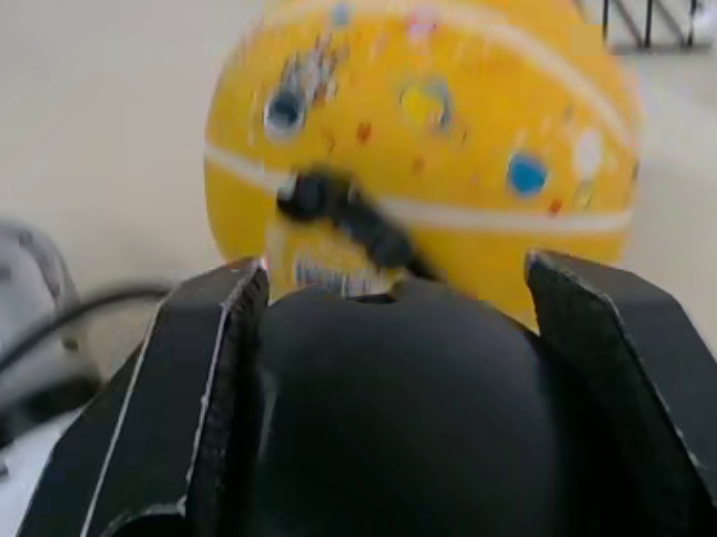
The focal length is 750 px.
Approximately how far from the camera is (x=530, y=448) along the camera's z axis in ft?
0.22

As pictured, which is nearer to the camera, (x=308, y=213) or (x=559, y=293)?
(x=559, y=293)

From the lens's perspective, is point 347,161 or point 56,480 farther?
point 347,161

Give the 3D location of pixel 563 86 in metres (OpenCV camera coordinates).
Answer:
(0.070, -0.062, 0.257)

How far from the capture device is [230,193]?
28.2 centimetres

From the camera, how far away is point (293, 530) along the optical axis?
0.207 feet

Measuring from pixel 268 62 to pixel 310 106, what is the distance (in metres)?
0.03

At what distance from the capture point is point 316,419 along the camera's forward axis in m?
0.07

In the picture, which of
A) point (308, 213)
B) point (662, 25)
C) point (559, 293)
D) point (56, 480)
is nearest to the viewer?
point (56, 480)

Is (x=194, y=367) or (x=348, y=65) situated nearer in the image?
(x=194, y=367)

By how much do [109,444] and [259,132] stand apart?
21.4 centimetres

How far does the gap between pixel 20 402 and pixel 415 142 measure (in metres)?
0.16

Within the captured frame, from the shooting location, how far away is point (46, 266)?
0.947ft

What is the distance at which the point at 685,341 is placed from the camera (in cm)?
6.8

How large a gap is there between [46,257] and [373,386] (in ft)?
0.83

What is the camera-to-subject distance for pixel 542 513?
0.212 feet

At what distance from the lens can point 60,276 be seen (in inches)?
11.56

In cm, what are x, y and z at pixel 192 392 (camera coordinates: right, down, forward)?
(-1.4, 1.1, 6.4)

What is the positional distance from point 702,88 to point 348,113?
1.046 feet

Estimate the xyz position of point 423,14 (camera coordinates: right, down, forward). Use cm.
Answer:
(2.2, -8.7, 25.4)

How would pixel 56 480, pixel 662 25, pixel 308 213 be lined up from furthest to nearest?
pixel 662 25, pixel 308 213, pixel 56 480

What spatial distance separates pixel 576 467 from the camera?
2.67 inches

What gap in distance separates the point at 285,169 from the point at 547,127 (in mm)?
90
